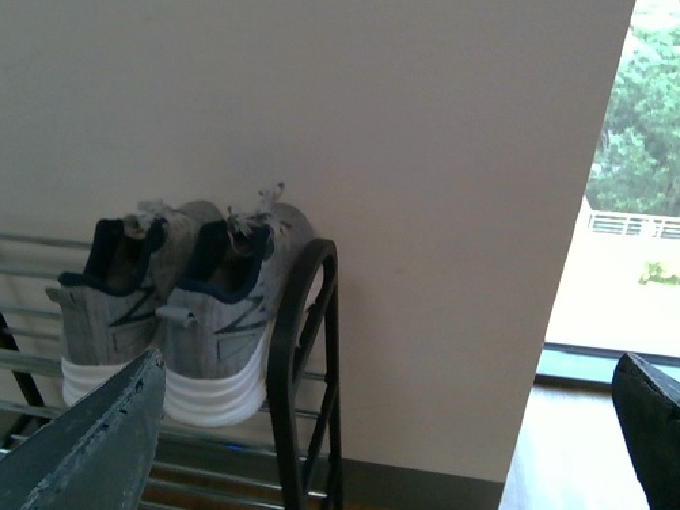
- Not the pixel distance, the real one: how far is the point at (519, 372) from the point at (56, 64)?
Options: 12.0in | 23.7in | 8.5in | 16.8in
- 23.7in
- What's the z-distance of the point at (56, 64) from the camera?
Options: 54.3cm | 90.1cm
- 54.3cm
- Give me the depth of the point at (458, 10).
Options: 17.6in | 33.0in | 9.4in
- 17.6in
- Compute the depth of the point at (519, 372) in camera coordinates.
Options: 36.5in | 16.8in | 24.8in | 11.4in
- 24.8in
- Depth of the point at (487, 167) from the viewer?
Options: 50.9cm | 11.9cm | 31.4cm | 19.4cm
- 50.9cm
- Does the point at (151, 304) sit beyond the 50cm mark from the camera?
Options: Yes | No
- No
